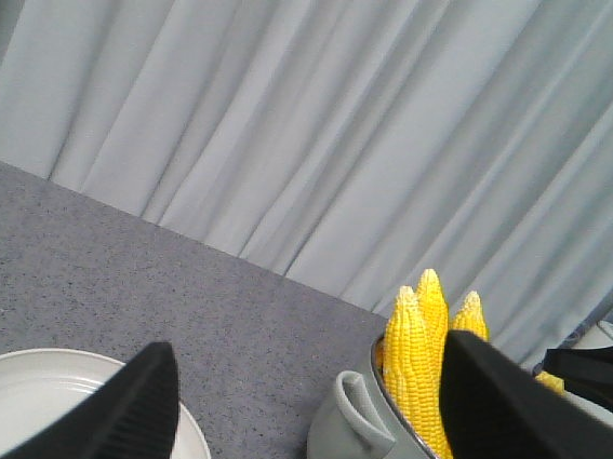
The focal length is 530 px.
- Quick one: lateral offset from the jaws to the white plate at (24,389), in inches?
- Left 8.3 in.
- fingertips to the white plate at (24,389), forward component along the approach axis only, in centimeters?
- ~23.5 cm.
